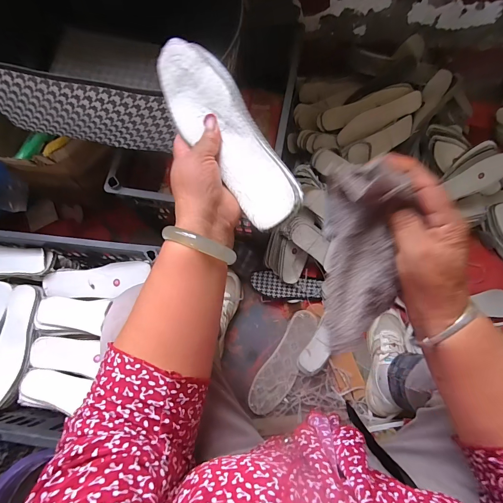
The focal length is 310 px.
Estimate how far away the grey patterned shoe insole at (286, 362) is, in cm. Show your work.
Edge pixels: (314, 315), (253, 413)
Real size ≈ 28.4 cm
Size in the image = √((314 - 253)² + (413 - 315)²) = 115 px
Depth = focal length × real size / size in the image = 310 × 28.4 / 115 = 76.6 cm
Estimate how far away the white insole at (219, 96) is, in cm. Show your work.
Edge pixels: (166, 42), (279, 224)
Real size ≈ 22.2 cm
Size in the image = √((279 - 166)² + (224 - 42)²) = 214 px
Depth = focal length × real size / size in the image = 310 × 22.2 / 214 = 32.2 cm
